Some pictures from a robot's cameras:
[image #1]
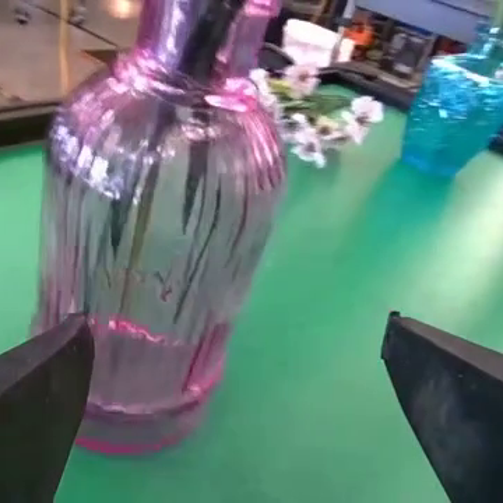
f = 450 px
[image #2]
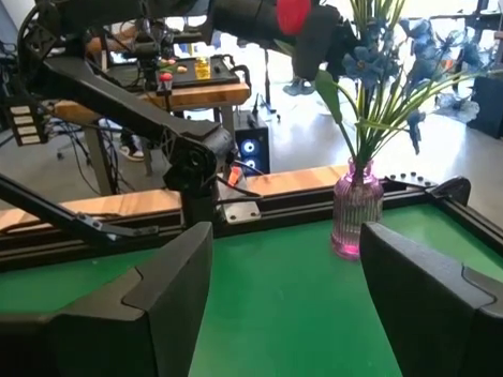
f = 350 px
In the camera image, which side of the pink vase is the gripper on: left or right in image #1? right
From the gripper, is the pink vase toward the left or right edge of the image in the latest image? right
